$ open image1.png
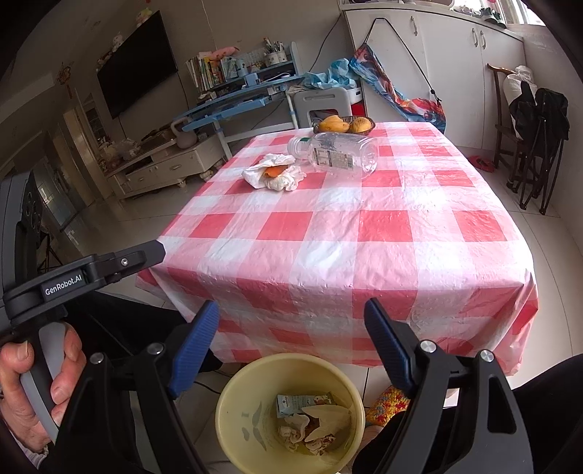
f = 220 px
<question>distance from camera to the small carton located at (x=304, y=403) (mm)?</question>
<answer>About 382 mm from the camera.</answer>
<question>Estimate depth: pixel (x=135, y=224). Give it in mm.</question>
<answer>Approximately 1503 mm.</answer>
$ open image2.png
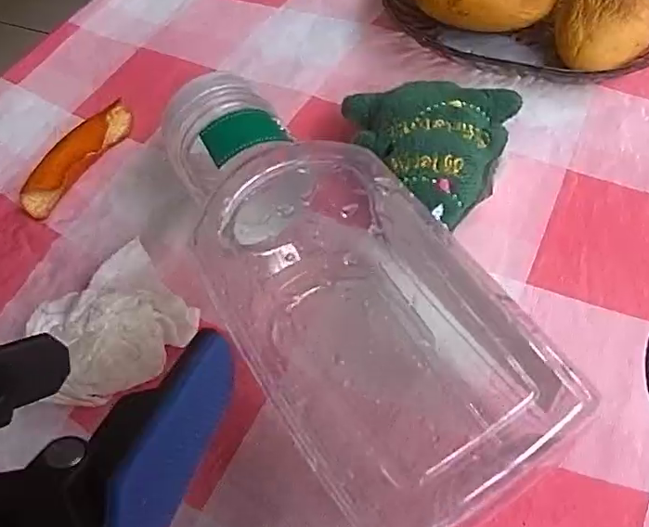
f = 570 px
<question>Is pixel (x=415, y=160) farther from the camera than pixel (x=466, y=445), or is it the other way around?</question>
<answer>Pixel (x=415, y=160) is further.</answer>
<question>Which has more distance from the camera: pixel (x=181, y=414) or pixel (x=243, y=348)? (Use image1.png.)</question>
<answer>Probably pixel (x=181, y=414).</answer>
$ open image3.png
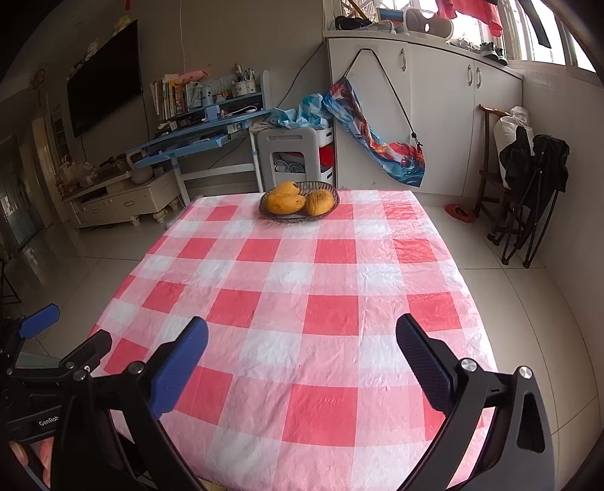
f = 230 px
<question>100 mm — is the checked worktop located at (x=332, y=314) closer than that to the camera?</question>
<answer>No</answer>
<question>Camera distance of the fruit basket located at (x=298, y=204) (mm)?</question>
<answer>I'd estimate 389 mm.</answer>
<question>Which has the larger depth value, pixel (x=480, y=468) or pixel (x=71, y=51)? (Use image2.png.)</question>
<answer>That would be pixel (x=71, y=51).</answer>
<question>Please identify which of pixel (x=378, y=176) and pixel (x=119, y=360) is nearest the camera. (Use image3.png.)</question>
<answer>The closer one is pixel (x=119, y=360).</answer>
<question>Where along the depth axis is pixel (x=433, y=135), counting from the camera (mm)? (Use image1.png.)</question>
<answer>It's roughly 370 mm from the lens.</answer>
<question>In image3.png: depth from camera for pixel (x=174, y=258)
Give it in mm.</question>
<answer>Pixel (x=174, y=258) sits about 338 mm away.</answer>
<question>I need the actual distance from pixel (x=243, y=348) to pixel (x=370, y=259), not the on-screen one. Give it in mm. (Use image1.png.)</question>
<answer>They're about 300 mm apart.</answer>
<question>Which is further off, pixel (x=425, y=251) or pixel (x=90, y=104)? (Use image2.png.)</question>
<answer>Pixel (x=90, y=104).</answer>
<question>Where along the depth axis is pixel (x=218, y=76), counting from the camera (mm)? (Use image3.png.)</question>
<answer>That's 1076 mm.</answer>
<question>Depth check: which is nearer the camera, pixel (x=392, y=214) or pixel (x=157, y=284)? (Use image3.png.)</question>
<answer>I'd say pixel (x=157, y=284).</answer>
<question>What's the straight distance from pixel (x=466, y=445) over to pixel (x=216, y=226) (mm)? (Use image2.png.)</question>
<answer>Roughly 78 mm in a straight line.</answer>
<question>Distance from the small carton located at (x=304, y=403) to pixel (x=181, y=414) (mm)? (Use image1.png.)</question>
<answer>roughly 391 mm</answer>
